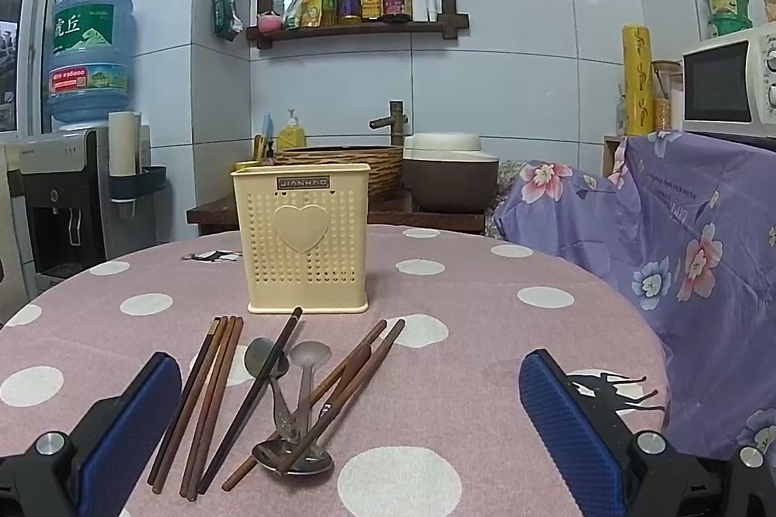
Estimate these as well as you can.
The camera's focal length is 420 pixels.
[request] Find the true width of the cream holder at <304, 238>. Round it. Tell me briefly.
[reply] 13 cm, roughly.
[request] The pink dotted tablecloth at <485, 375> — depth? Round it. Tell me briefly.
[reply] Somewhere near 32 cm.
